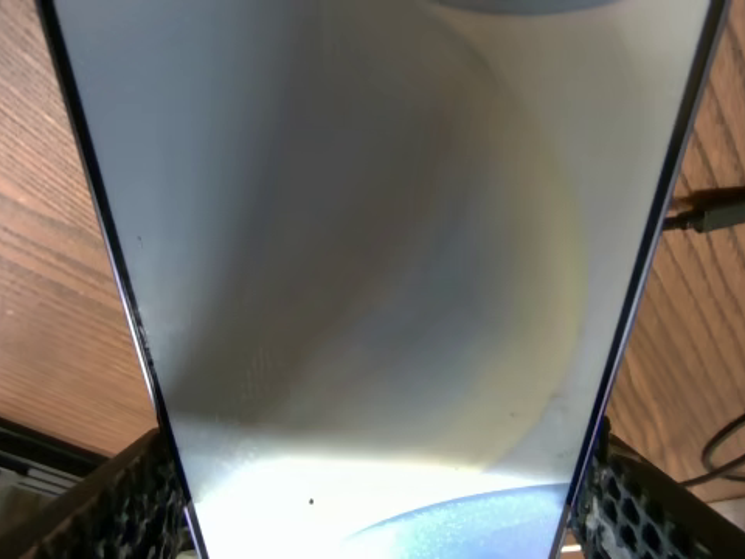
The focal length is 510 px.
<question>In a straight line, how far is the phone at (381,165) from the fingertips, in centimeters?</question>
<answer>5.8 centimeters</answer>
